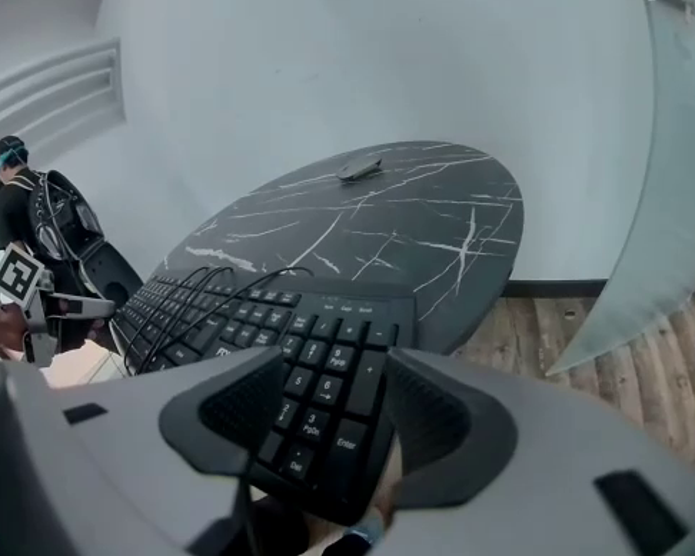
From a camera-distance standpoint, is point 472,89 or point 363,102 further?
point 363,102

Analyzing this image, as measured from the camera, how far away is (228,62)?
52.7 cm

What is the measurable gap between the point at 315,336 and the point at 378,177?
35.5 centimetres

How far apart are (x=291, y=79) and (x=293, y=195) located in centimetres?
49.0

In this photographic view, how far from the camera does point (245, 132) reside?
753mm

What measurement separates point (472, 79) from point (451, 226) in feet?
1.788

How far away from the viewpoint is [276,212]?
430mm

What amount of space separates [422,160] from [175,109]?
1.340m

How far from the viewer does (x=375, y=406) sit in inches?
4.85

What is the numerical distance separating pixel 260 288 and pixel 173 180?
5.556ft

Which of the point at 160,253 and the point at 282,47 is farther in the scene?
the point at 160,253

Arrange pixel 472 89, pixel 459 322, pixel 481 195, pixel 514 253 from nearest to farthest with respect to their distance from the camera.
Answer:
pixel 459 322 → pixel 514 253 → pixel 481 195 → pixel 472 89

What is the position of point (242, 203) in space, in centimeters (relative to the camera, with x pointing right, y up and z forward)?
(-33.6, 23.2, 61.3)

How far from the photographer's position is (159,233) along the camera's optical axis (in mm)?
1390

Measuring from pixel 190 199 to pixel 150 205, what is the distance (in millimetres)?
466

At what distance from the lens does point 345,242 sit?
0.864 ft

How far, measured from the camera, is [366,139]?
24.80 inches

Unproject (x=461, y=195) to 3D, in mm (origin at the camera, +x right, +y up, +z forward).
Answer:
(154, 107, 258)

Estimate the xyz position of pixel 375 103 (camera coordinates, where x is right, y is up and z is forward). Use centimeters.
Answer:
(9.5, 53.1, 53.4)

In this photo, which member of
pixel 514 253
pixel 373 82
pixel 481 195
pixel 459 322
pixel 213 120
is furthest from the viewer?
pixel 213 120

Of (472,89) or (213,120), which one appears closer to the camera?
(472,89)

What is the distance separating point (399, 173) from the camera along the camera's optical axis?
380 mm

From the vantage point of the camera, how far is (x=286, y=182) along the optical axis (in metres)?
0.621
